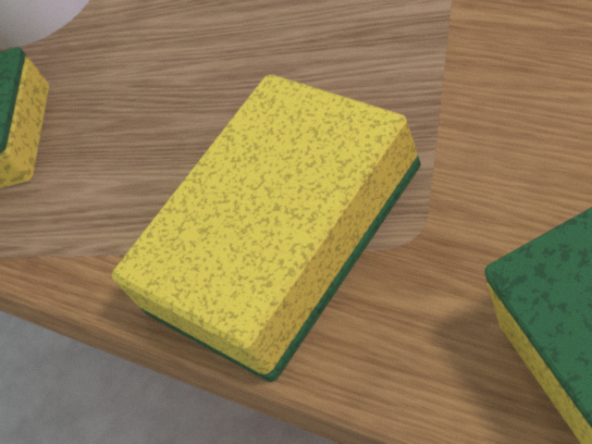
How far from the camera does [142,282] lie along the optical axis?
33.9 centimetres

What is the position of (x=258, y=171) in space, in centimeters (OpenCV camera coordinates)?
(-1.5, -2.0, 35.2)

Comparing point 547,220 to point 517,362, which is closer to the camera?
point 517,362

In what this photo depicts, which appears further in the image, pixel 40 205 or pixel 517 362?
pixel 40 205

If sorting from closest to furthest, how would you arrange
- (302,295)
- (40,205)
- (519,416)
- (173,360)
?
(519,416) → (302,295) → (173,360) → (40,205)

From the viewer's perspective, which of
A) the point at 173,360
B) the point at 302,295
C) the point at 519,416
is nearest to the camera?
the point at 519,416

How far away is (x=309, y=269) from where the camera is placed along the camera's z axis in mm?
324

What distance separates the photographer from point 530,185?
1.137 feet

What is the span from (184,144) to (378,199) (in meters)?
0.113

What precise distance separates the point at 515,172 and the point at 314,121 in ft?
0.268

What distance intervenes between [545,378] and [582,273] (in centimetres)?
3.6

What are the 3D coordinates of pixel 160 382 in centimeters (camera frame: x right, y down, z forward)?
(-18.0, 21.3, 118.9)

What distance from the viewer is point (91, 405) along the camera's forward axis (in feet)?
3.948

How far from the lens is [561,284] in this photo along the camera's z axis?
0.907 feet

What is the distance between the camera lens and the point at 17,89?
1.440ft

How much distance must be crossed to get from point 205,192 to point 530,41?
15.6 centimetres

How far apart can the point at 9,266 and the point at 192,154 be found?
0.098m

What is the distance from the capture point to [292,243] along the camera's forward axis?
0.327 meters

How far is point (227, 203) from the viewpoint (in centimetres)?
34.7

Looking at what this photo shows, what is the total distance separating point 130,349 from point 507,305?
16.5 centimetres

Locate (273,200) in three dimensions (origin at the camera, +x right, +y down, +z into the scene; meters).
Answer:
(-0.009, -0.008, 0.341)

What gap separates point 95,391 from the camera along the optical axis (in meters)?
1.214

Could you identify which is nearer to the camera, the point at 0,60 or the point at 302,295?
the point at 302,295
